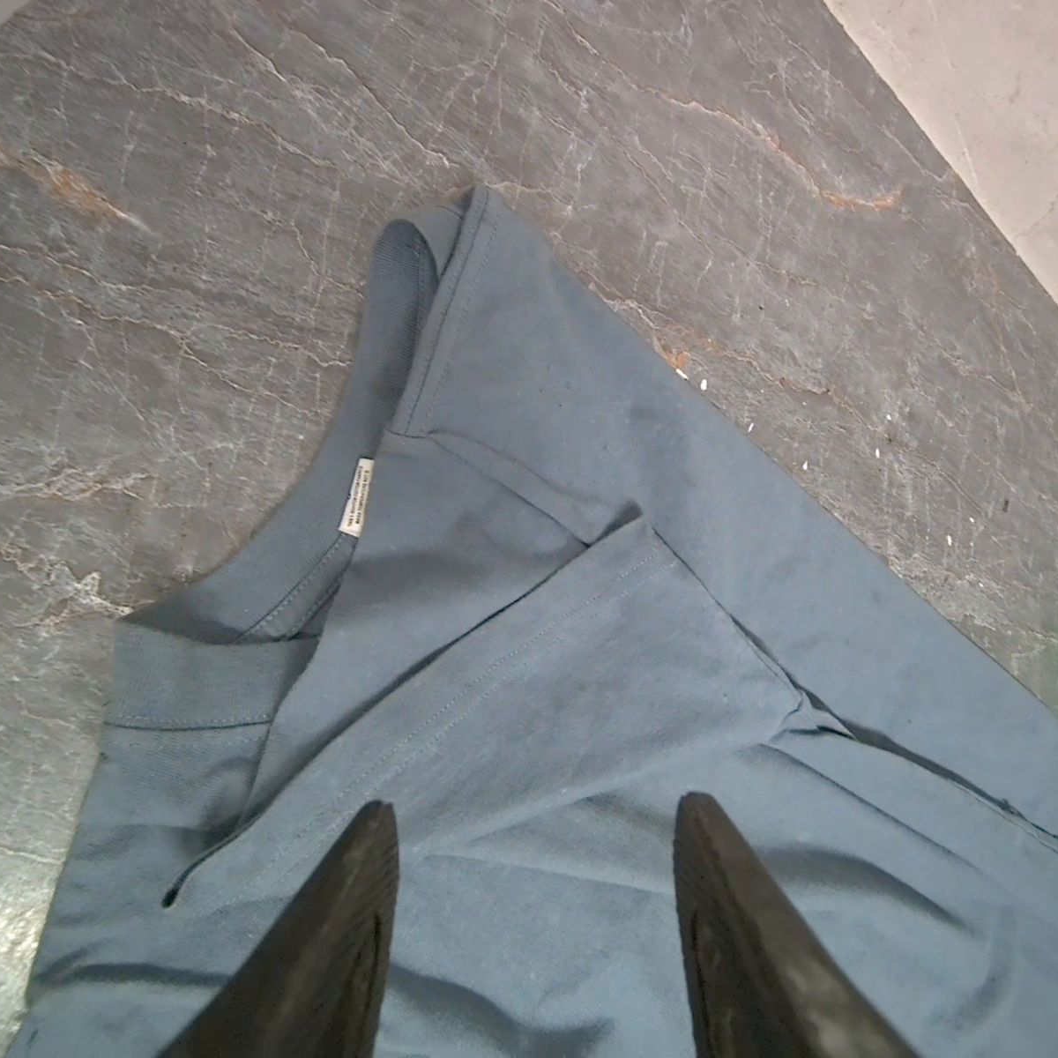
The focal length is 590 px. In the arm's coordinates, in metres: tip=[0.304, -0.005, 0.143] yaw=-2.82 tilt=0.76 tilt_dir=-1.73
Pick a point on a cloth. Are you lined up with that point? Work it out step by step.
Cloth: pixel (600, 626)
Where the gripper would land if lowered vertically: (383, 727)
Error right in the image ≈ 0.088 m
Error up in the image ≈ 0.033 m
Image right, in the arm's axes = (cos(yaw), sin(yaw)) = (cos(-2.82), sin(-2.82)) = (-0.949, -0.316)
Image up, in the arm's axes = (-sin(yaw), cos(yaw)) = (0.316, -0.949)
Move = error right · image right + error up · image up = 0.088 · (-0.949, -0.316) + 0.033 · (0.316, -0.949) = (-0.073, -0.059) m
Target = tip + move = (0.304, -0.005) + (-0.073, -0.059) = (0.231, -0.064) m
Length of the move = √((-0.073)² + (-0.059)²) = 0.094 m
Lined up (within 0.02 m)? 0.094 ≥ 0.02, so no
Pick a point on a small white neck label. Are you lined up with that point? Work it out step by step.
Small white neck label: pixel (365, 465)
Where the gripper would land if lowered vertically: (383, 727)
Error right in the image ≈ -0.012 m
Error up in the image ≈ 0.088 m
Image right, in the arm's axes = (cos(yaw), sin(yaw)) = (cos(-2.82), sin(-2.82)) = (-0.949, -0.316)
Image up, in the arm's axes = (-sin(yaw), cos(yaw)) = (0.316, -0.949)
Move = error right · image right + error up · image up = -0.012 · (-0.949, -0.316) + 0.088 · (0.316, -0.949) = (0.039, -0.080) m
Target = tip + move = (0.304, -0.005) + (0.039, -0.080) = (0.343, -0.085) m
Length of the move = √(0.039² + (-0.080)²) = 0.089 m
Lined up (within 0.02 m)? 0.089 ≥ 0.02, so no
